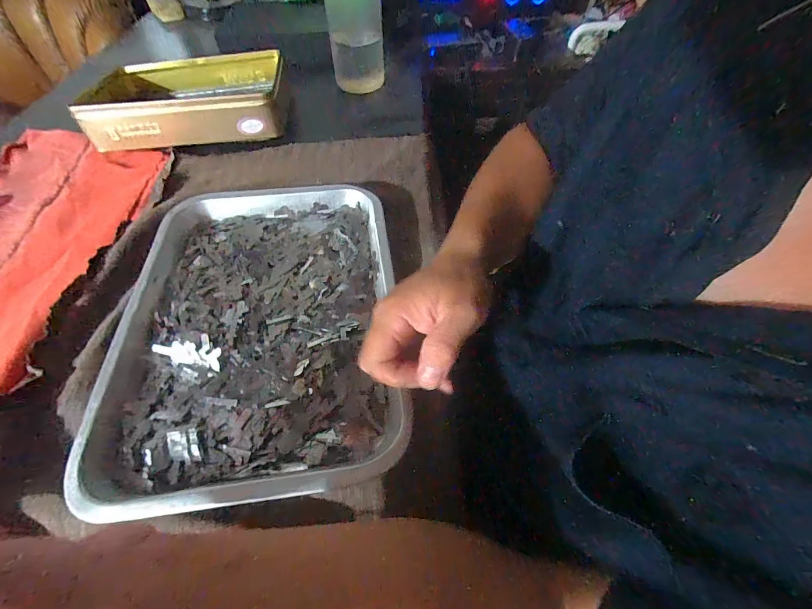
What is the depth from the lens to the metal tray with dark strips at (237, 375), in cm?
36.0
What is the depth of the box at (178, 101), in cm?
57.9
